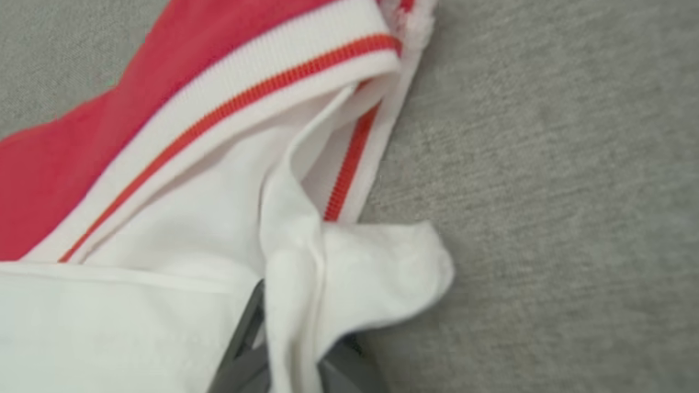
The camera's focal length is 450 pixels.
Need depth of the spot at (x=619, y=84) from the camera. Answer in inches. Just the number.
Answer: 3.1
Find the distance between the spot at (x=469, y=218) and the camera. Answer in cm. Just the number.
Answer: 8.2
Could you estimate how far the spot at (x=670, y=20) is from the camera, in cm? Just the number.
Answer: 8.0
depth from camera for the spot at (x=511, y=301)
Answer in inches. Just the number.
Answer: 3.0
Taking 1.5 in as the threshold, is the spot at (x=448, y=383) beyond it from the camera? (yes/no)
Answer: yes
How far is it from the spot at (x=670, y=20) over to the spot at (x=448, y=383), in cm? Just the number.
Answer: 6.8
